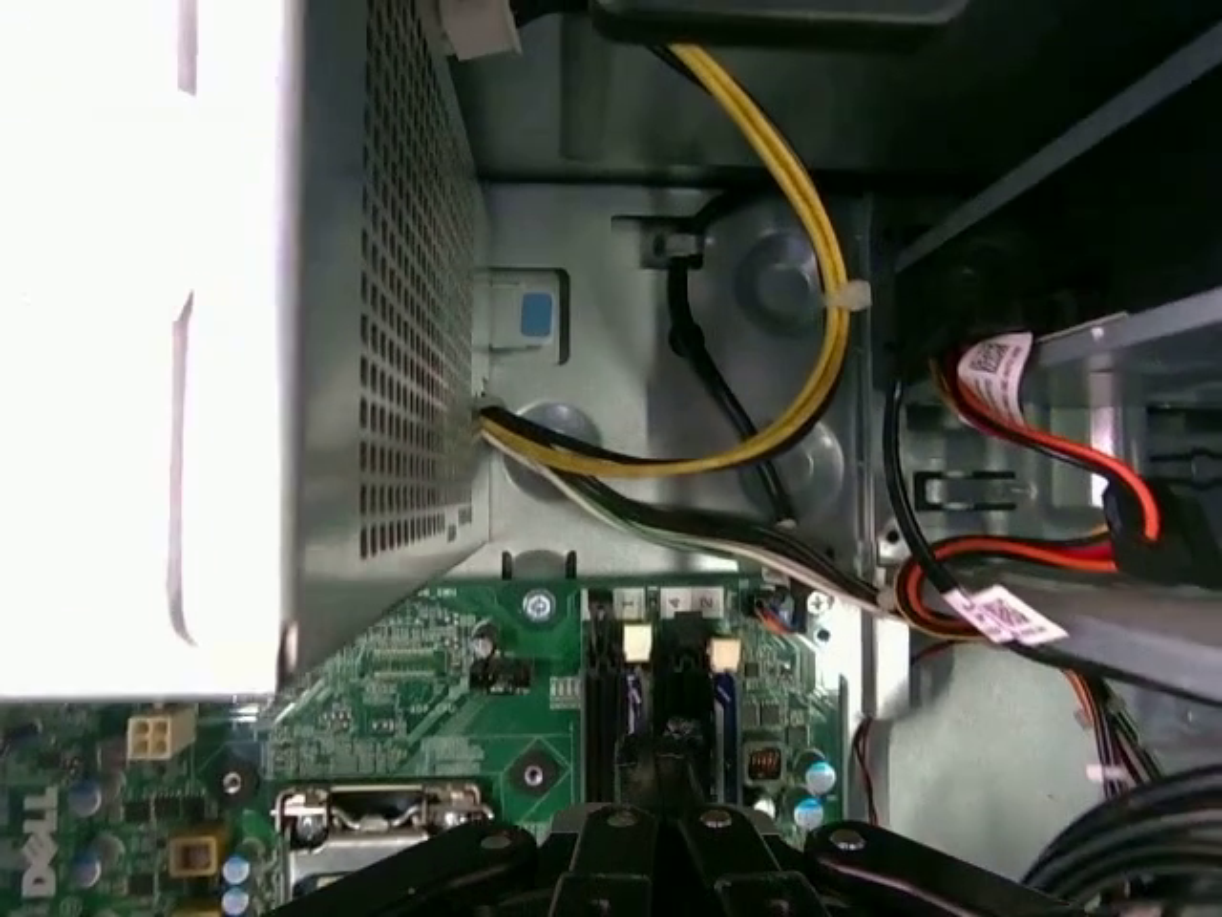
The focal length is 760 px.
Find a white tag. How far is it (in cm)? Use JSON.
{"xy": [990, 367], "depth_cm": 14.6}
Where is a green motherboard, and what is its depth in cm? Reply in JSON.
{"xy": [461, 715], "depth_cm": 19.4}
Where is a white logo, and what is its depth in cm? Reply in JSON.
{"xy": [41, 807], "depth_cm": 18.6}
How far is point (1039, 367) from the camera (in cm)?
14.5
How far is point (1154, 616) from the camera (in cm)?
11.5
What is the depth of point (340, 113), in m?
0.066
